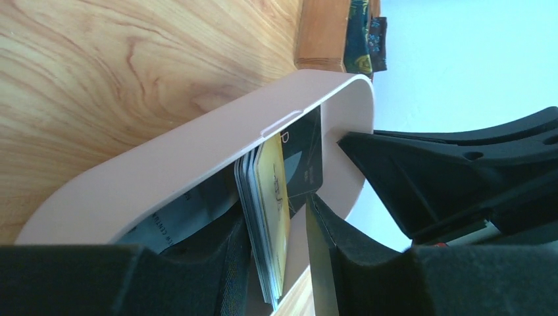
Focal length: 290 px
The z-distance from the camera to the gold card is 12.9 cm.
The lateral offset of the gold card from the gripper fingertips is 0.6 cm left.
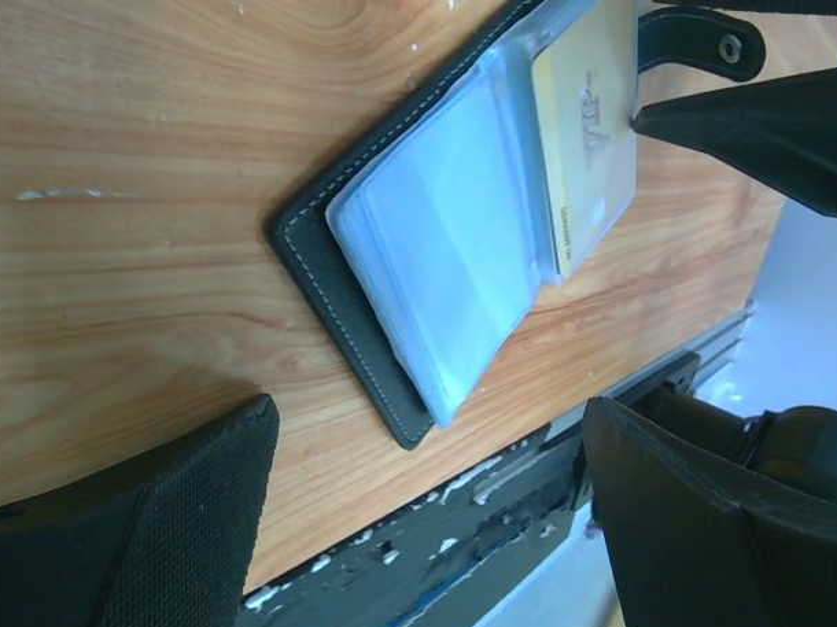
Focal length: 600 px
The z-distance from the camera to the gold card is 17.9 cm.
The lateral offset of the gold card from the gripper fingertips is 4.7 cm right.
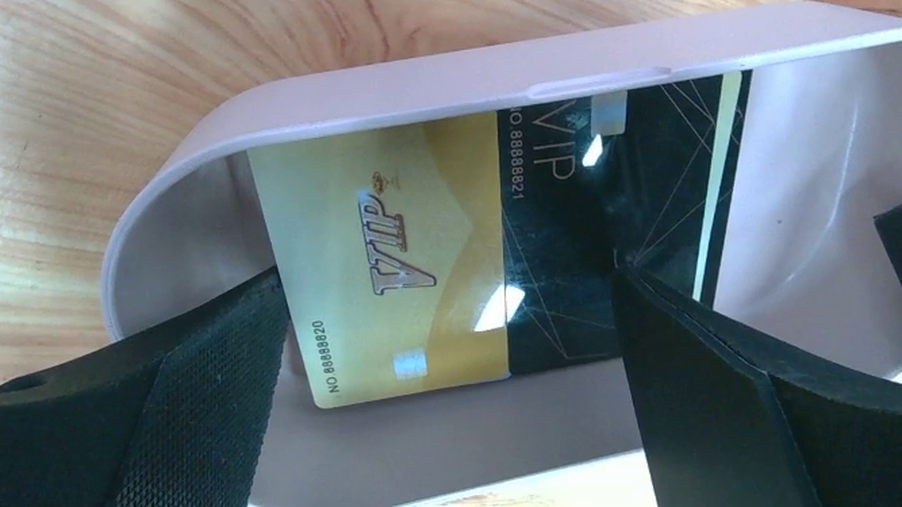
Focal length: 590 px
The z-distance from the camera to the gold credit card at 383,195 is 12.9 cm.
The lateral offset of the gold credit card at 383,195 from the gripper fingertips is 1.6 cm left.
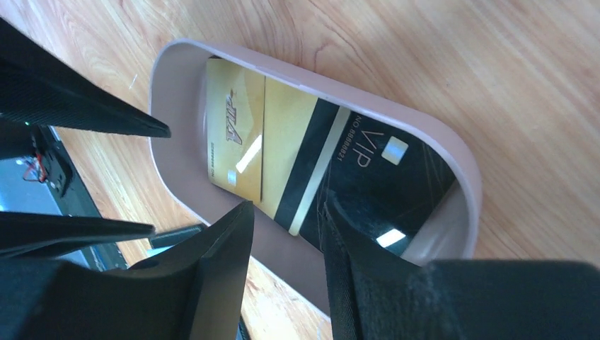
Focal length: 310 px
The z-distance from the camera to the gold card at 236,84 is 18.4 cm.
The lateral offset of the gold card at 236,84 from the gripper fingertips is 3.1 cm left.
